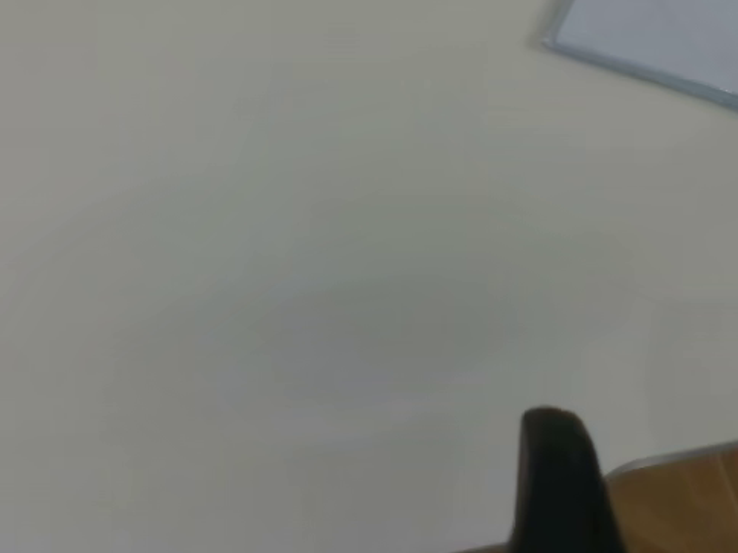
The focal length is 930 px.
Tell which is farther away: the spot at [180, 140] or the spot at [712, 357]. spot at [180, 140]
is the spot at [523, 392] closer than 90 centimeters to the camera Yes
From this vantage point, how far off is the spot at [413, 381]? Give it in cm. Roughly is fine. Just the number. 45
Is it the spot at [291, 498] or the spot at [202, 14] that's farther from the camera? spot at [202, 14]
